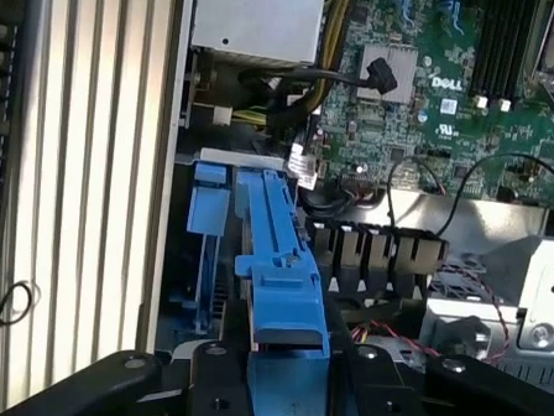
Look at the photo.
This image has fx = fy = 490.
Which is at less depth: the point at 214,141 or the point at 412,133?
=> The point at 214,141, by the look of it.
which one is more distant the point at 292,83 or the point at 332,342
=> The farther one is the point at 292,83.
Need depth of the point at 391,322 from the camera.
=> Looks like 36.7cm.
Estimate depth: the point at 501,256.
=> 40.5cm.
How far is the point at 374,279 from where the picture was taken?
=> The depth is 35.9cm.
